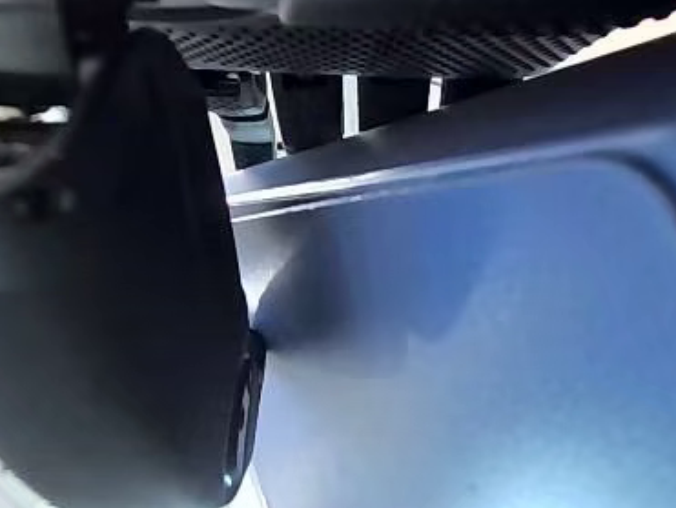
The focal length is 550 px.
Question: How far apart are the spot at pixel (166, 275) and the spot at pixel (6, 110) in real space, point to point, in cm? Leave out the unit.
Answer: 2.0

Question: What depth does the camera see the spot at pixel (210, 430) at, in cm? Leave out the unit.
Answer: 7.2

Question: how far away is the spot at pixel (246, 434) from the camera in this shot
[cm] Leave out the unit.
Answer: 8.9

Question: How distant is the spot at pixel (640, 274) from the spot at pixel (405, 437), in cm? Leave out the unit.
Answer: 4.8

